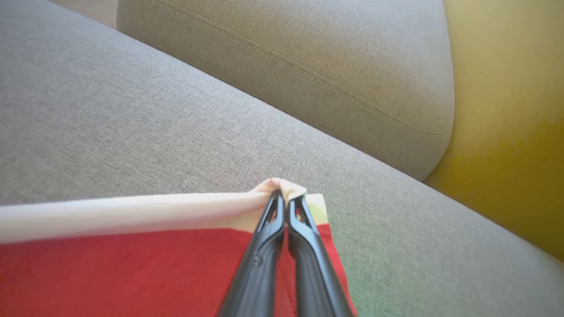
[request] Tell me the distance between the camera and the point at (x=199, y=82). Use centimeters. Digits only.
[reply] 18.4
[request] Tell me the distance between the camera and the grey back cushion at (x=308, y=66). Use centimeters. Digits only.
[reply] 28.5
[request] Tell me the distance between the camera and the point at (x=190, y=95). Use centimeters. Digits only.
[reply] 17.4
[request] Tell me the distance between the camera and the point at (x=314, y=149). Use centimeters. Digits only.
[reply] 16.9
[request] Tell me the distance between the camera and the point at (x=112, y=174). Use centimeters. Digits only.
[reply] 12.3
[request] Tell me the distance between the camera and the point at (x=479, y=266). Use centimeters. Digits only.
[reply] 13.8
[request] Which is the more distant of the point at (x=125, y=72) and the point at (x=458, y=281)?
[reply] point at (x=125, y=72)
